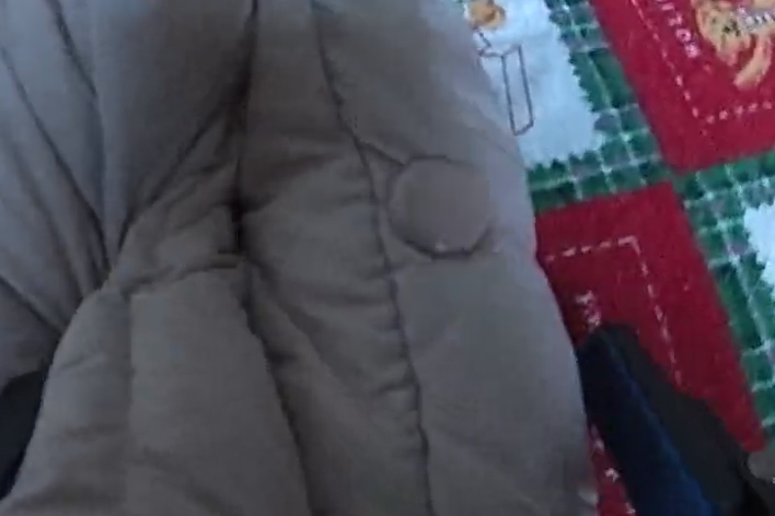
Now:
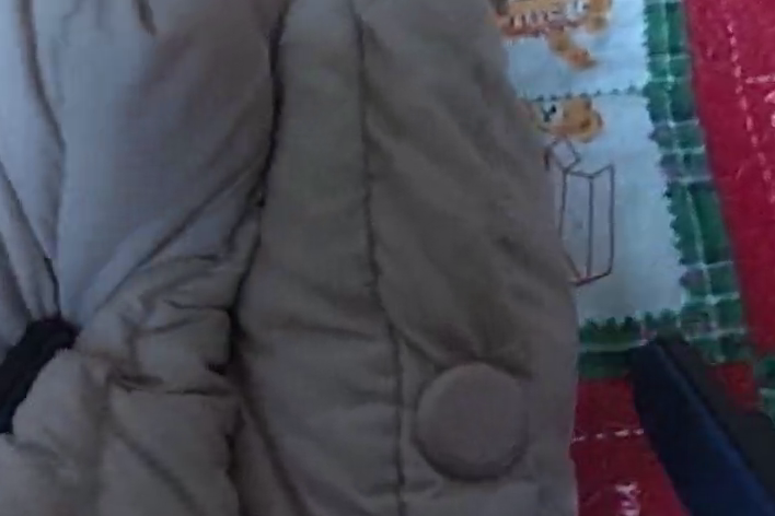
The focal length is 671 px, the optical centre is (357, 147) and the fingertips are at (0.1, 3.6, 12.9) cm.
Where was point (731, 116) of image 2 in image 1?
out of view
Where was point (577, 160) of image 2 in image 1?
[488, 45]
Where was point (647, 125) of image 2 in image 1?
[545, 11]
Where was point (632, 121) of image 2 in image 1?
[531, 10]
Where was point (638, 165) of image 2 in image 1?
[542, 43]
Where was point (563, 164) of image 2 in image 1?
[476, 49]
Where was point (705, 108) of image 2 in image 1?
out of view
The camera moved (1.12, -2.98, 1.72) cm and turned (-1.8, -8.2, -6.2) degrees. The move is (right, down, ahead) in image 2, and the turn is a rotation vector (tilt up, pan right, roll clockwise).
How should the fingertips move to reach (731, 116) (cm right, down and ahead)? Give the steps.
Same point in image 1: out of view, so can't triangulate
Depth by eye ≈ 13.9 cm
Right of the camera ≈ 8.7 cm
Down from the camera ≈ -0.7 cm
Offset = (right, down, depth) - fingertips = (8.7, -0.7, 13.9) - (0.1, 3.6, 12.9) = (8.6, -4.3, 1.0) cm
If I closed now, would that point be between the fingertips? no
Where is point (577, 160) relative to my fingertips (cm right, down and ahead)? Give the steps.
Same point in image 1: (488, 45)
Lens distortion: small
Corrected for the turn = (488, 45) rotated by (1.8, 8.2, 6.2) degrees = (604, 40)
Shift in y = 40 - 160 = -120 px
Pixels from centre = 40 - 147 = -107 px
Depth = (focal length · move down - pixels from centre · move ahead) / shift = (671 · (-2.98) - (-107) · 1.72) / (-120) = (-1999.58 - (-184.04)) / (-120) = -1815.54 / (-120) = 15.1 cm
Right of the camera ≈ 5.2 cm
Down from the camera ≈ 0.3 cm
Offset = (right, down, depth) - fingertips = (5.2, 0.3, 15.1) - (0.1, 3.6, 12.9) = (5.1, -3.3, 2.2) cm
If I closed now, would that point be between the fingertips? no
